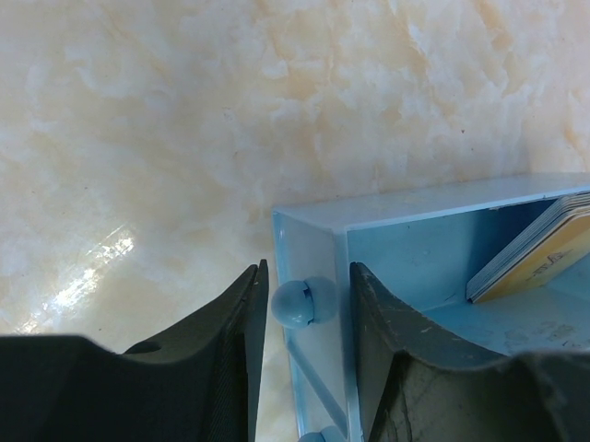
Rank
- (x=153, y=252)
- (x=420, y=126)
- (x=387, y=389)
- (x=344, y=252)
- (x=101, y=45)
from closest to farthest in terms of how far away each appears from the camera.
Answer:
(x=387, y=389) < (x=344, y=252) < (x=101, y=45) < (x=153, y=252) < (x=420, y=126)

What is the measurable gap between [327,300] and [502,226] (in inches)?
5.50

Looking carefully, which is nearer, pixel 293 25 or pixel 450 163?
pixel 293 25

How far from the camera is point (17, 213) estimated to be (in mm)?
157

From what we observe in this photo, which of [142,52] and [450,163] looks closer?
[142,52]

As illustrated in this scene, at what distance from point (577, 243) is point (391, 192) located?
9.1 cm

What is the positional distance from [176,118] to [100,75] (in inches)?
1.25

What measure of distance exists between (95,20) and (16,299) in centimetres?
11.5

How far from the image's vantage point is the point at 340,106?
0.627 feet

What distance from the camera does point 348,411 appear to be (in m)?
0.131

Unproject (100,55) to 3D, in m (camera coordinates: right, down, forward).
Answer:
(-0.076, -0.065, 0.157)

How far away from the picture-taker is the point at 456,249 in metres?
0.220

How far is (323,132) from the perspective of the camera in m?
0.191

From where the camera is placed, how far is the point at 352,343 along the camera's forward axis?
0.131 meters

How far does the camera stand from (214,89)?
0.564ft

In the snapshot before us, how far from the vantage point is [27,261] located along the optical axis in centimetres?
16.1

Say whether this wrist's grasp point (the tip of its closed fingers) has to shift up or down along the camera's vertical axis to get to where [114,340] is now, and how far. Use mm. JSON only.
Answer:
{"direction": "down", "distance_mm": 33}

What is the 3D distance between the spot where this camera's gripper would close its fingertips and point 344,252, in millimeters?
27

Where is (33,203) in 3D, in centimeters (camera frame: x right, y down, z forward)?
(-10.3, -0.7, 15.9)

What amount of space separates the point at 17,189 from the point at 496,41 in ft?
0.789

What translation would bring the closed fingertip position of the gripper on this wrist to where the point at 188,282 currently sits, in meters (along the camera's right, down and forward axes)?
(-0.053, 0.009, 0.034)

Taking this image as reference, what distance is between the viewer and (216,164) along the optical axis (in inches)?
7.00

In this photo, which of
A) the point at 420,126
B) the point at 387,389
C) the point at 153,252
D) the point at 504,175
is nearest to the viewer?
the point at 387,389

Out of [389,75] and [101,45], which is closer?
[101,45]

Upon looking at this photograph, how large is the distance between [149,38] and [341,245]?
11.5 cm

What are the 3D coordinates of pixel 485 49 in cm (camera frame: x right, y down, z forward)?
(10.3, -9.3, 21.1)

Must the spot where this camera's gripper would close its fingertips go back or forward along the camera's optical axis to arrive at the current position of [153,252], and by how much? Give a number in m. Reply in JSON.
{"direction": "forward", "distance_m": 0.027}
